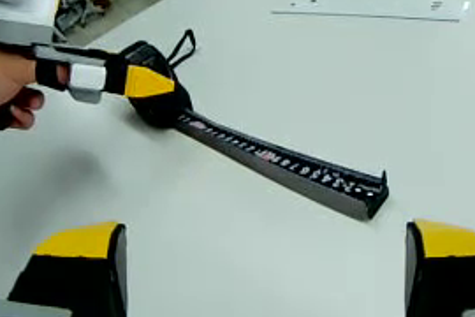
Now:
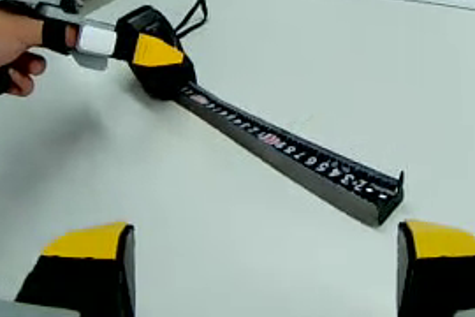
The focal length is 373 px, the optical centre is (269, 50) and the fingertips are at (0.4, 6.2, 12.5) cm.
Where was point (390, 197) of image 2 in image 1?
[377, 194]
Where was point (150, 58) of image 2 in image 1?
[142, 89]
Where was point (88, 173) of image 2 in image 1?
[94, 202]
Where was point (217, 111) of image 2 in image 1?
[215, 135]
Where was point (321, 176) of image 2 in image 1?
[314, 183]
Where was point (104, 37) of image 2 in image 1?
[94, 73]
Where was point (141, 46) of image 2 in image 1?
[131, 78]
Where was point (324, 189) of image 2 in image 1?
[318, 193]
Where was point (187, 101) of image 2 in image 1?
[186, 127]
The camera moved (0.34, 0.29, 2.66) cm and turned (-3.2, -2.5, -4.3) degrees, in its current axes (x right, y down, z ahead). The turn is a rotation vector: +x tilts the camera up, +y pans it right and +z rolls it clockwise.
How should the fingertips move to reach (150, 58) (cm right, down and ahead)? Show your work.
Match in image 1: (142, 89)
Lens distortion: small
Without the rotation = (142, 89) rotated by (3.2, 2.5, 4.3) degrees = (159, 59)
Parallax in x = 159 - 150 = 9 px, too small to triangulate
Depth ≈ 32.8 cm
Right of the camera ≈ -10.9 cm
Down from the camera ≈ 0.8 cm
Offset = (right, down, depth) - fingertips = (-10.9, 0.8, 32.8) - (0.4, 6.2, 12.5) = (-11.3, -5.4, 20.3) cm
If I closed now, would that point be between the fingertips? no
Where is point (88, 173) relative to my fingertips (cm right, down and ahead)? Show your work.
Match in image 1: (94, 202)
Lens distortion: too large to triangulate
Depth ≈ 28.2 cm
Right of the camera ≈ -15.6 cm
Down from the camera ≈ 10.6 cm
Offset = (right, down, depth) - fingertips = (-15.6, 10.6, 28.2) - (0.4, 6.2, 12.5) = (-16.0, 4.4, 15.7) cm
If I closed now, would that point be between the fingertips? no
